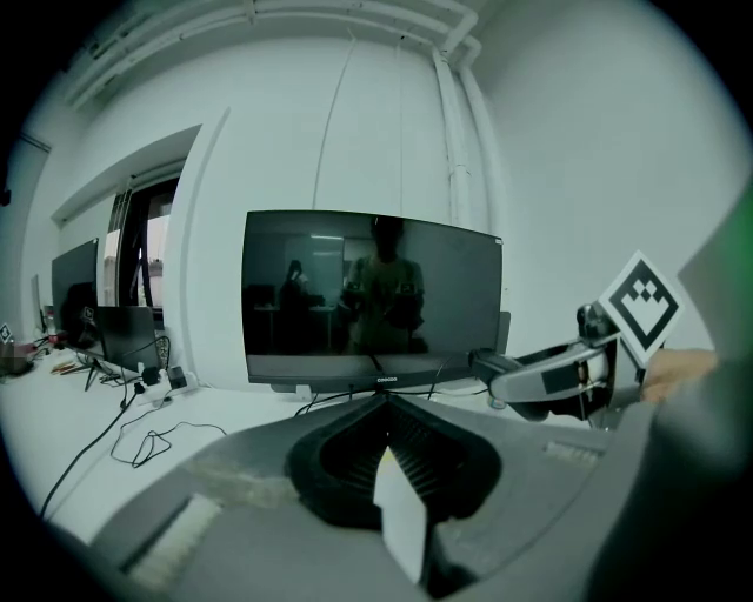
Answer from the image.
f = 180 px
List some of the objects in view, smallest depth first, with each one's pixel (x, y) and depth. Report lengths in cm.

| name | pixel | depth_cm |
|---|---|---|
| black monitor | [333, 301] | 33.9 |
| white pipe | [457, 148] | 52.5 |
| white pipe | [494, 181] | 58.6 |

